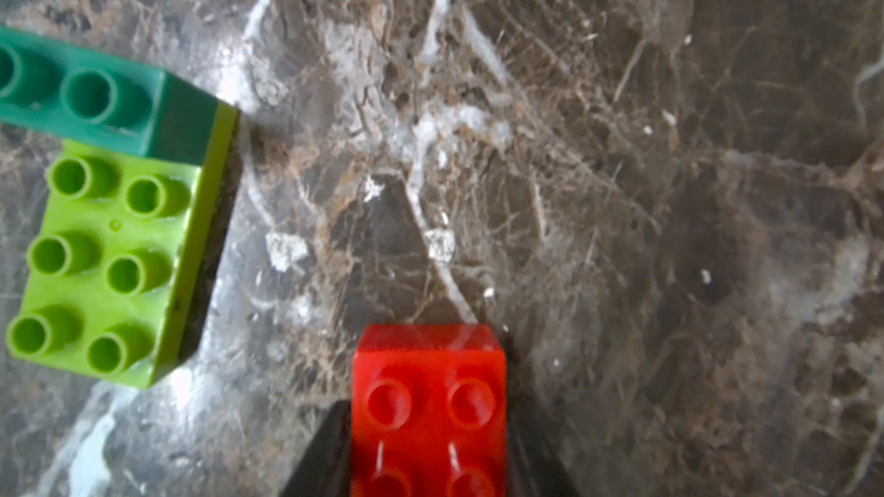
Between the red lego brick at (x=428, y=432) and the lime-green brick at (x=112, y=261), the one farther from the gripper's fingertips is the lime-green brick.
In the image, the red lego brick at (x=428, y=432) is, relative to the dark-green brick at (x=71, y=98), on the right.
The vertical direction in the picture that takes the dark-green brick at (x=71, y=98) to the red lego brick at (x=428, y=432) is down.
